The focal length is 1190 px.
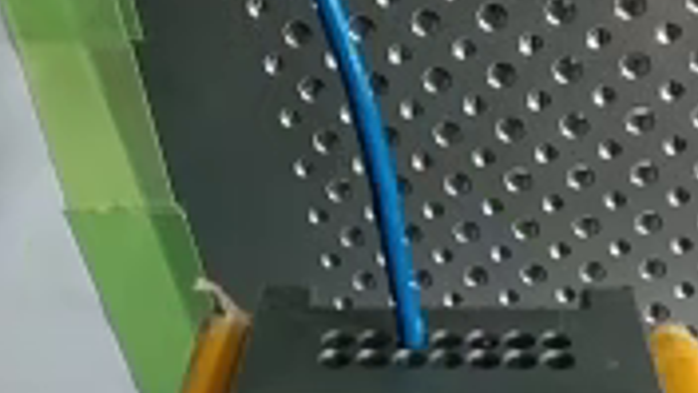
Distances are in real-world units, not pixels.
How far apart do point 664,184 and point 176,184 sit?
0.528ft

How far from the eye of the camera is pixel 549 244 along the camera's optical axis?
39.3 centimetres

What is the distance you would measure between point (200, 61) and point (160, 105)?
23 mm

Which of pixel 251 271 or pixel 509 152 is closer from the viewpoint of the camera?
pixel 509 152

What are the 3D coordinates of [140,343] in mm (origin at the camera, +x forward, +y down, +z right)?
(455, 55, -78)

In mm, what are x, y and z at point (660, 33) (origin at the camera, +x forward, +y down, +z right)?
(340, -47, 90)

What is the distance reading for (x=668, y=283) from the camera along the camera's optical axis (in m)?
0.394

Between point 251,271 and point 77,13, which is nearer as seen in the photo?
point 77,13

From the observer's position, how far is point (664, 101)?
35.2 cm

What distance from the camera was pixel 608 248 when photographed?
15.35 inches

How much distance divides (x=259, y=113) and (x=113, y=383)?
0.151 metres

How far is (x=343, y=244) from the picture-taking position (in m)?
0.409

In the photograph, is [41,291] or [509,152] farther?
[41,291]

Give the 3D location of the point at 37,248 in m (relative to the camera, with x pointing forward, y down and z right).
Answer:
(0.437, 0.018, -0.111)

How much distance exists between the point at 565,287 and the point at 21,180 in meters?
0.190

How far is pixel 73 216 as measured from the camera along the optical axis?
421 mm

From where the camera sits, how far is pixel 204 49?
0.370 meters

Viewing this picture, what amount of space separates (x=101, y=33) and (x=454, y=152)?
0.378ft

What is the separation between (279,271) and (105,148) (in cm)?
7.4

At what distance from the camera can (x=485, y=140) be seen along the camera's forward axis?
0.372 metres

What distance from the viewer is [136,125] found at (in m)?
0.392
